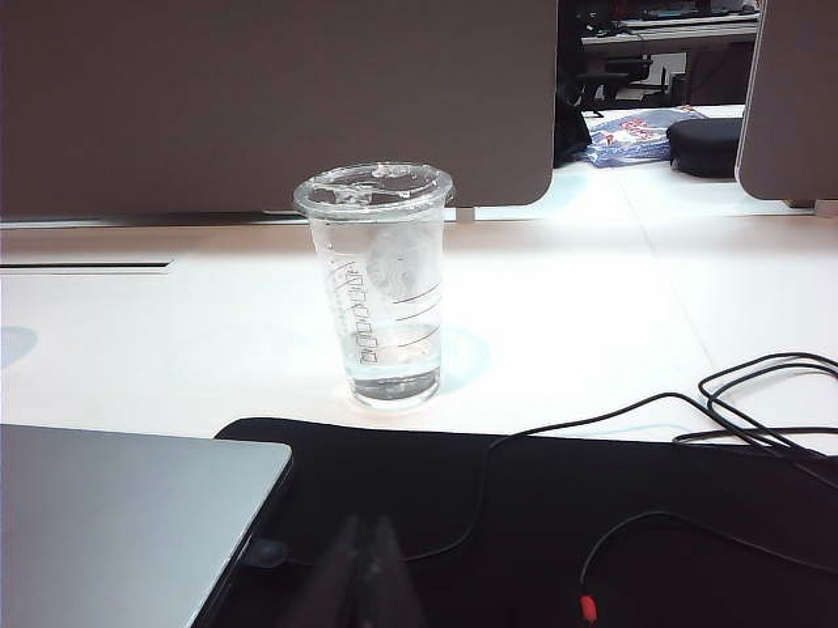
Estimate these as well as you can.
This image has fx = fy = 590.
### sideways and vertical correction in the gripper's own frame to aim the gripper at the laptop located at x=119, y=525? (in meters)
Left: 0.143 meters, then down: 0.159 meters.

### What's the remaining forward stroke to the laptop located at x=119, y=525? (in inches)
Around 5.1 inches.

